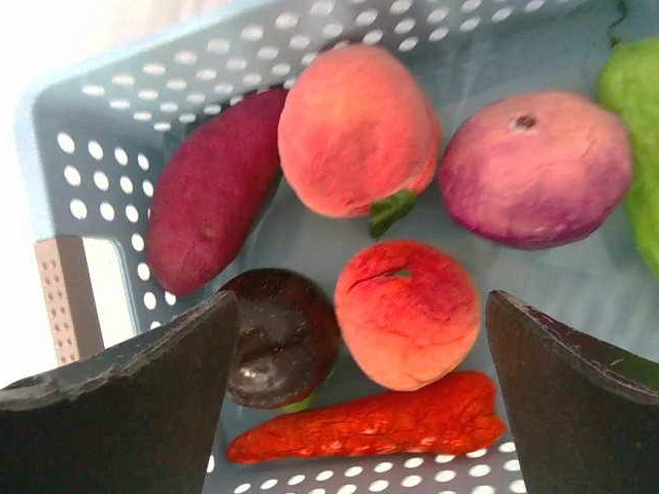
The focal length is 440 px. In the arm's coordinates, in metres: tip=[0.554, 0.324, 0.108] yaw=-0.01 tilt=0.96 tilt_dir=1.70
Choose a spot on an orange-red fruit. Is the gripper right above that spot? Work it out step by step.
Orange-red fruit: at (407, 314)
Spot straight below the gripper: (374, 296)
Offset right in the picture ~ 0.013 m
Offset up in the picture ~ -0.007 m
Picture right, in the arm's axes = (cos(yaw), sin(yaw)) = (cos(-0.01), sin(-0.01)) = (1.000, -0.010)
Picture up, in the arm's axes = (-sin(yaw), cos(yaw)) = (0.010, 1.000)
Move = offset right * picture right + offset up * picture up = 0.013 * (1.000, -0.010) + (-0.007) * (0.010, 1.000) = (0.013, -0.007) m
Target = tip + move = (0.554, 0.324) + (0.013, -0.007) = (0.567, 0.317) m
Length of the move = sqrt(0.013**2 + (-0.007)**2) = 0.015 m
Lined up (within 0.02 m)? 0.015 < 0.02, so yes
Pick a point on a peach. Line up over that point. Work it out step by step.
Peach: at (357, 128)
Spot straight below the gripper: (374, 296)
Offset right in the picture ~ -0.005 m
Offset up in the picture ~ 0.063 m
Picture right, in the arm's axes = (cos(yaw), sin(yaw)) = (cos(-0.01), sin(-0.01)) = (1.000, -0.010)
Picture up, in the arm's axes = (-sin(yaw), cos(yaw)) = (0.010, 1.000)
Move = offset right * picture right + offset up * picture up = -0.005 * (1.000, -0.010) + 0.063 * (0.010, 1.000) = (-0.004, 0.063) m
Target = tip + move = (0.554, 0.324) + (-0.004, 0.063) = (0.550, 0.387) m
Length of the move = sqrt((-0.004)**2 + 0.063**2) = 0.063 m
Lined up before the move (within 0.02 m)? 0.063 >= 0.02, so no
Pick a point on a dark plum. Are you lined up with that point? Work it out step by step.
Dark plum: at (284, 333)
Spot straight below the gripper: (374, 296)
Offset right in the picture ~ -0.041 m
Offset up in the picture ~ -0.017 m
Picture right, in the arm's axes = (cos(yaw), sin(yaw)) = (cos(-0.01), sin(-0.01)) = (1.000, -0.010)
Picture up, in the arm's axes = (-sin(yaw), cos(yaw)) = (0.010, 1.000)
Move = offset right * picture right + offset up * picture up = -0.041 * (1.000, -0.010) + (-0.017) * (0.010, 1.000) = (-0.041, -0.017) m
Target = tip + move = (0.554, 0.324) + (-0.041, -0.017) = (0.513, 0.307) m
Length of the move = sqrt((-0.041)**2 + (-0.017)**2) = 0.044 m
Lined up (within 0.02 m)? 0.044 >= 0.02, so no
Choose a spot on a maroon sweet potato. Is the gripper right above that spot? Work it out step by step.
Maroon sweet potato: at (211, 189)
Spot straight below the gripper: (374, 296)
Offset right in the picture ~ -0.078 m
Offset up in the picture ~ 0.047 m
Picture right, in the arm's axes = (cos(yaw), sin(yaw)) = (cos(-0.01), sin(-0.01)) = (1.000, -0.010)
Picture up, in the arm's axes = (-sin(yaw), cos(yaw)) = (0.010, 1.000)
Move = offset right * picture right + offset up * picture up = -0.078 * (1.000, -0.010) + 0.047 * (0.010, 1.000) = (-0.078, 0.048) m
Target = tip + move = (0.554, 0.324) + (-0.078, 0.048) = (0.476, 0.372) m
Length of the move = sqrt((-0.078)**2 + 0.048**2) = 0.092 m
Lined up (within 0.02 m)? 0.092 >= 0.02, so no
